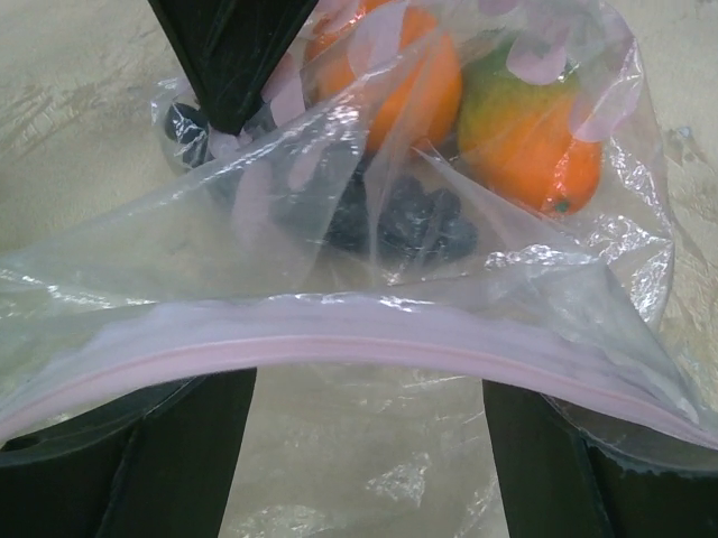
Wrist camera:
What distance separates the surface at (86, 492) from the camera? (Unit: inches)
2.7 inches

What distance separates the surface at (5, 156) from the camera? (Unit: inches)
10.1 inches

What distance separates the surface at (346, 483) from the camera? (Unit: inches)
7.2 inches

What distance separates the surface at (51, 36) from the camera? (Unit: inches)
11.9 inches

What distance separates the surface at (109, 68) from the camera? (Unit: inches)
11.4 inches

What distance separates the surface at (387, 389) from the camera? (Unit: inches)
7.9 inches

the camera and the surface at (118, 179) less than 13 inches apart? Reply YES or NO.
YES

What's the distance between the surface at (346, 483) and the surface at (387, 389)? (Unit: inches)
1.6 inches

